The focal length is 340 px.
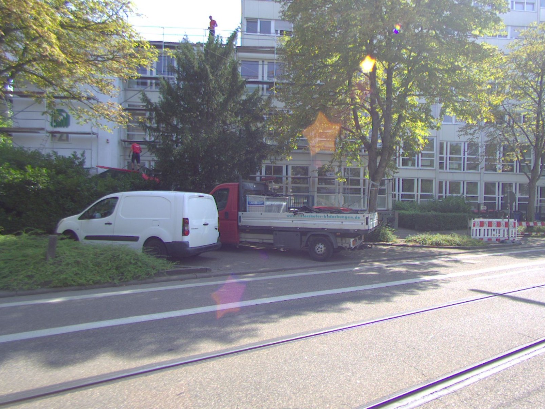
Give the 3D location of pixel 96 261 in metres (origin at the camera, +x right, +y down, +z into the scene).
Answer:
(-3.47, 1.10, 6.84)

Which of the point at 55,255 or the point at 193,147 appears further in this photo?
the point at 193,147

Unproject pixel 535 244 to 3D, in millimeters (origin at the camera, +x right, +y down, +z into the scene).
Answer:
(11115, 1622, 13576)

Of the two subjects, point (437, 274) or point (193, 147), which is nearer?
point (437, 274)

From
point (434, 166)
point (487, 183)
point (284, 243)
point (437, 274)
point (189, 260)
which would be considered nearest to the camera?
point (437, 274)

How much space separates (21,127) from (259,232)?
704 inches

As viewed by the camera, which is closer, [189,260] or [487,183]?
[189,260]

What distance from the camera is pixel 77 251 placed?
23.0 ft

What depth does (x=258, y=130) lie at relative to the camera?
14739mm

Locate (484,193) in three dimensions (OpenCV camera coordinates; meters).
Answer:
(21.22, -1.08, 32.47)

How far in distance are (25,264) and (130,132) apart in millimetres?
19702

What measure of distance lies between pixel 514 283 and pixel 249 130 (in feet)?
35.7

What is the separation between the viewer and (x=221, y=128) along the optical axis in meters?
14.7

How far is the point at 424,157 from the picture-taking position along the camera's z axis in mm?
30904

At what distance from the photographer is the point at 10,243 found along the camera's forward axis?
718cm

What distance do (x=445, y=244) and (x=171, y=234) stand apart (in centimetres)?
992

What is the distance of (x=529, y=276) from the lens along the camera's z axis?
22.9ft

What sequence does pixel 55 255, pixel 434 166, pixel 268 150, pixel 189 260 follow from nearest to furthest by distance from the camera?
pixel 55 255 < pixel 189 260 < pixel 268 150 < pixel 434 166

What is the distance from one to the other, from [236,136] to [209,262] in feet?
22.7

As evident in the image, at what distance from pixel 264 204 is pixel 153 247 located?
135 inches

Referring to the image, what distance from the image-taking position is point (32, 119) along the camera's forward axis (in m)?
21.1

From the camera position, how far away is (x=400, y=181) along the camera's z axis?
3065 centimetres

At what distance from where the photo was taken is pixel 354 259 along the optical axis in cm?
934
